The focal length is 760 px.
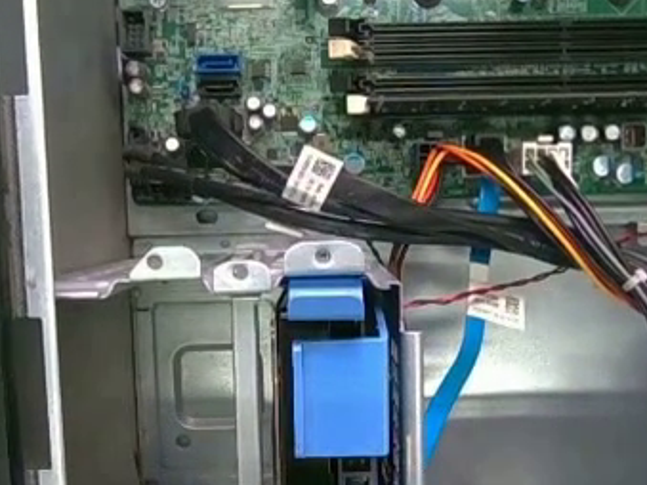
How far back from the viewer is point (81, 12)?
0.813 ft

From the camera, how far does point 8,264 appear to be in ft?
0.50

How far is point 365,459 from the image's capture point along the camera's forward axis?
17.0 centimetres

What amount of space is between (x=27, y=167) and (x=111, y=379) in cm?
14.6

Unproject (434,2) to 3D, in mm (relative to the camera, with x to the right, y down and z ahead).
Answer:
(43, -93, 300)

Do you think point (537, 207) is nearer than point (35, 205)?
No

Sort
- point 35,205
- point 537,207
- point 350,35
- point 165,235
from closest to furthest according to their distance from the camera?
point 35,205 → point 537,207 → point 350,35 → point 165,235

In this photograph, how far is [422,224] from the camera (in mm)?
242

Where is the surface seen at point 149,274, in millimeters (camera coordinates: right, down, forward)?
(-37, 7, 163)

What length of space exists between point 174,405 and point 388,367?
17.7 centimetres

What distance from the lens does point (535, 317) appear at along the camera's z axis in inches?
12.79

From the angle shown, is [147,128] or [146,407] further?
[146,407]

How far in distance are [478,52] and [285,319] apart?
0.572 ft

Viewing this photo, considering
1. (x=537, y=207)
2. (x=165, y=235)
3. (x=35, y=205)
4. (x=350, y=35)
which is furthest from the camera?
(x=165, y=235)

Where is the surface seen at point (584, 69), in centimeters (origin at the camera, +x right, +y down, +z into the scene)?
(10.2, -6.7, 29.9)

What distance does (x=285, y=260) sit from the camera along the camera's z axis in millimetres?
165

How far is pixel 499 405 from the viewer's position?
0.33m

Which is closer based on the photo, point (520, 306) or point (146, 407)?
point (520, 306)

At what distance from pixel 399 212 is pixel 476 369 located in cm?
11.6

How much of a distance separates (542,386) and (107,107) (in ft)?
0.69

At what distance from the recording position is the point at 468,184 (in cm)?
29.7

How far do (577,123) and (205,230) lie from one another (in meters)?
0.15

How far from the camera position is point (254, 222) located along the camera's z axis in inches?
12.43
